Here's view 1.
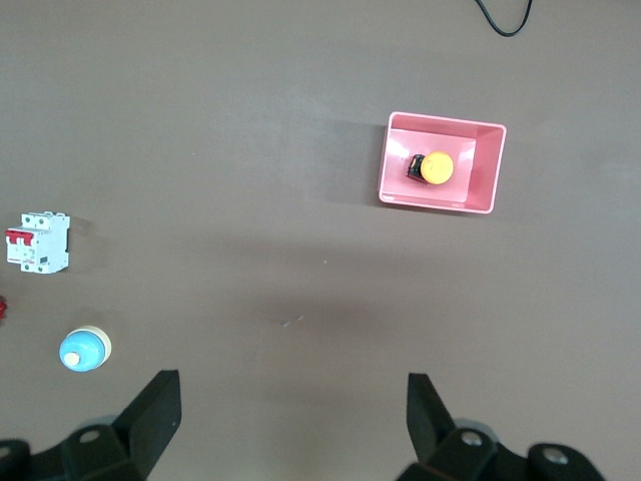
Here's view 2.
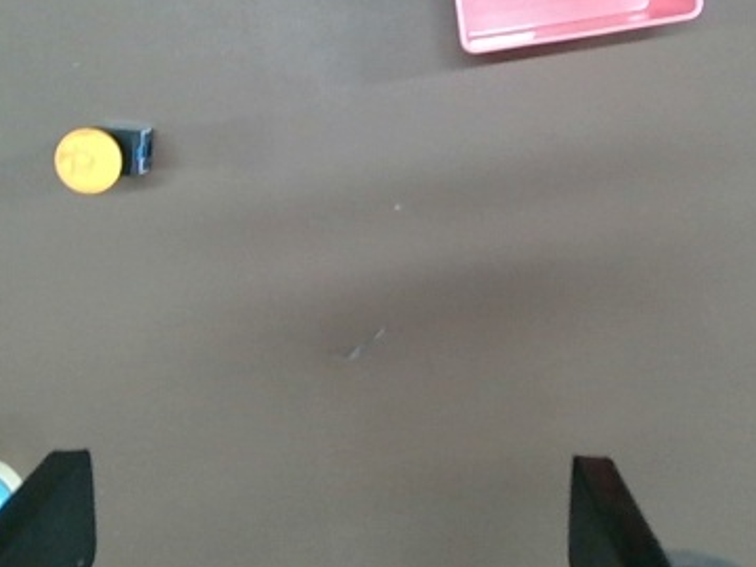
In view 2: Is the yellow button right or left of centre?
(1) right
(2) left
2
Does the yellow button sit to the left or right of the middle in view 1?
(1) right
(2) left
1
